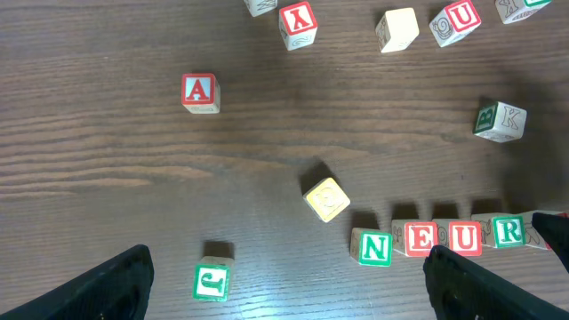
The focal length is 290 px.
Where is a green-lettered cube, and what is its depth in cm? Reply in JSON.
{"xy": [370, 244], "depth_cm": 25.8}
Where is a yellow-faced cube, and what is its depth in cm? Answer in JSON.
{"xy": [326, 199], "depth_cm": 26.0}
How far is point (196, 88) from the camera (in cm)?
26.5
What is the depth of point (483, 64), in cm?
31.5
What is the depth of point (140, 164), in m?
0.28
